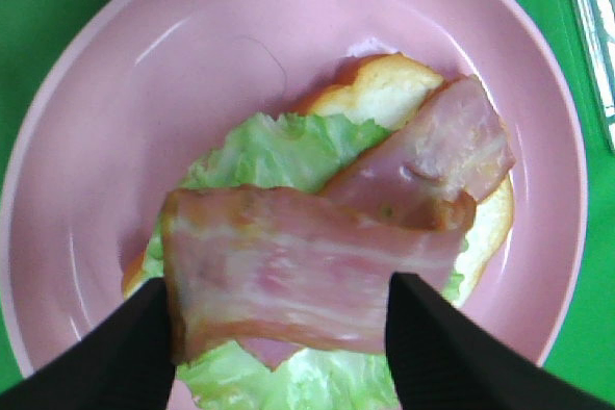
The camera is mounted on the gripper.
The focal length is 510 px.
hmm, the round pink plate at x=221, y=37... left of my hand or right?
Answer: Compared with the jaws, the round pink plate at x=221, y=37 is off to the left.
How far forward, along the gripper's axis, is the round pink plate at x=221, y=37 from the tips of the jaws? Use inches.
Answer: The fingertips would draw level with the round pink plate at x=221, y=37 after a forward move of 3.2 in.
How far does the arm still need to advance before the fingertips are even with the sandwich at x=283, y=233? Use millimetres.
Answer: The approach depth from the fingertips to the sandwich at x=283, y=233 is about 7 mm.
